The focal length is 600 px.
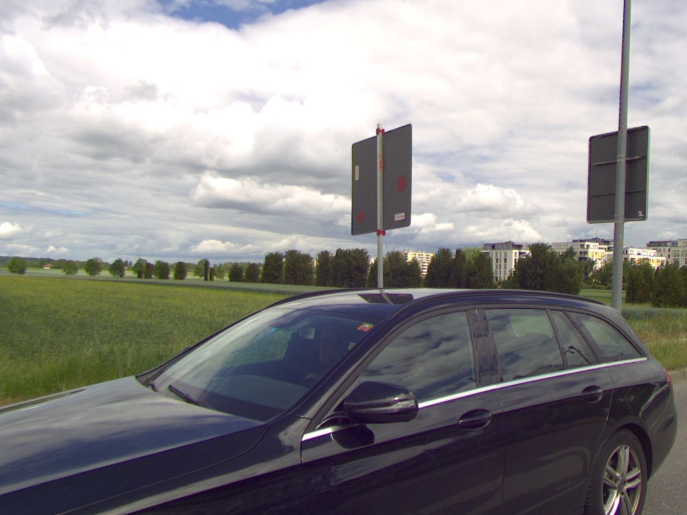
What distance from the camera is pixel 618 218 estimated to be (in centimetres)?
1045

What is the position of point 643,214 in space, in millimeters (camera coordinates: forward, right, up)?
(10324, 5286, 738)

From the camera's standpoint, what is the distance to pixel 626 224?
10.4m

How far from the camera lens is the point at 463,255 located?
6401cm

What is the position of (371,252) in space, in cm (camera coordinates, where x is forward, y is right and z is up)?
(7858, 367, 63)

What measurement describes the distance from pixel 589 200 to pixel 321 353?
8852mm

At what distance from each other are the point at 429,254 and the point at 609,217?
2221 inches

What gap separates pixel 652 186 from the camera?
10247 mm

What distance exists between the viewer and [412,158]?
5971 mm

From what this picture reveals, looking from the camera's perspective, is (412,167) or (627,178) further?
(627,178)

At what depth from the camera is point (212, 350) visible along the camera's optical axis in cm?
356

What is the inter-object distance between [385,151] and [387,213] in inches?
24.7

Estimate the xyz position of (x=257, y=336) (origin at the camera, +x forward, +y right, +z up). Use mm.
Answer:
(3709, -517, -468)

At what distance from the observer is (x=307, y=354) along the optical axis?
3930 mm

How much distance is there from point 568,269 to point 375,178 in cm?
5000

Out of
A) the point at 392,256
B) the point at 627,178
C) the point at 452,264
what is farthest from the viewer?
the point at 392,256

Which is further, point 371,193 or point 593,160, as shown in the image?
point 593,160

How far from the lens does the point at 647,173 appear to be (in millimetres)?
10296

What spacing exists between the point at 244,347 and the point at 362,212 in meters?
3.28

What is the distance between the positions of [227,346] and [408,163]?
3144mm

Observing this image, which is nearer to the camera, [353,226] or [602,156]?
[353,226]

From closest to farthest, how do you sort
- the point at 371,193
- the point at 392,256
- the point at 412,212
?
the point at 412,212 < the point at 371,193 < the point at 392,256

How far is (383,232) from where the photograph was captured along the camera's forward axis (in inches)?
245
